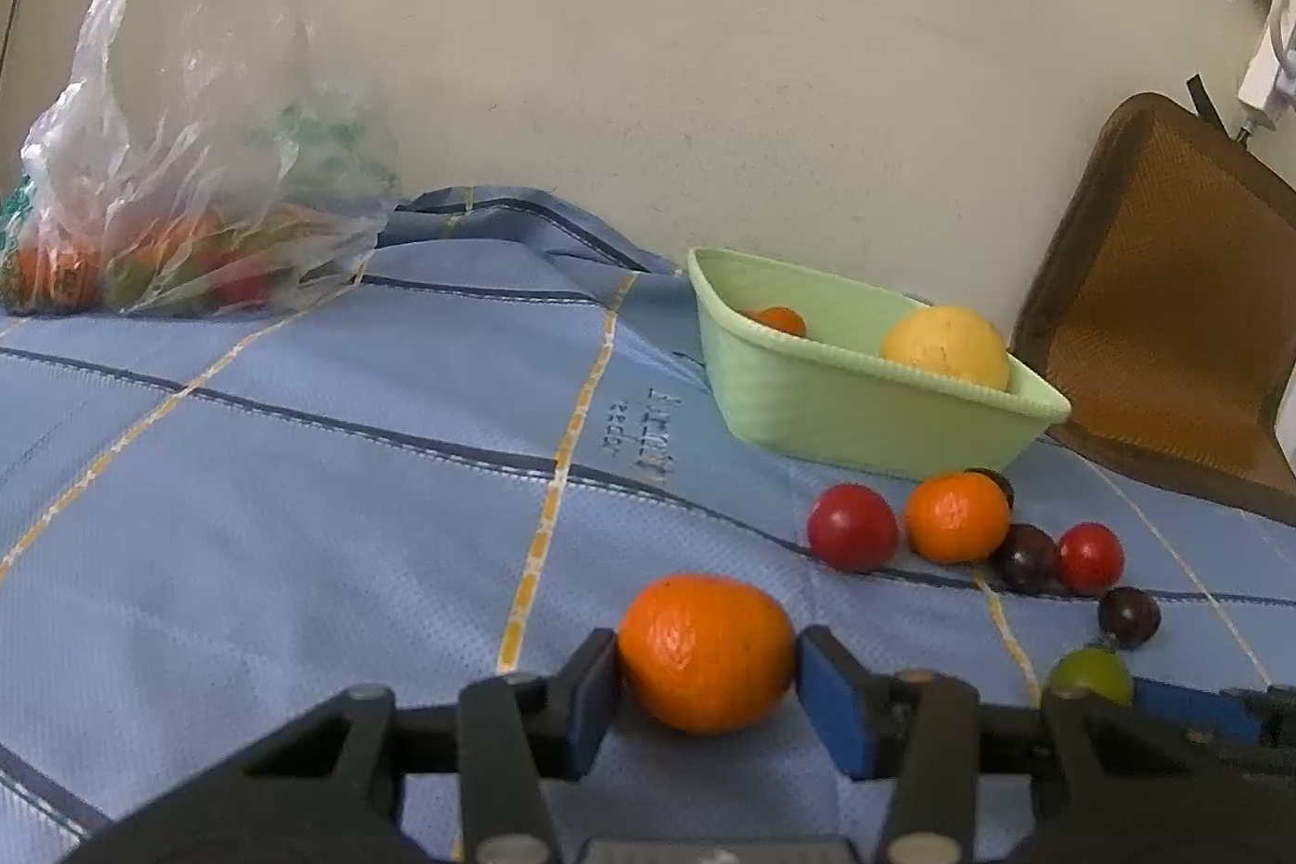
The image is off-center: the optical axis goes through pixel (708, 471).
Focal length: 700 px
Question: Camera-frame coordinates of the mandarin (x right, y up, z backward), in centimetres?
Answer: [-0.2, -3.3, -13.3]

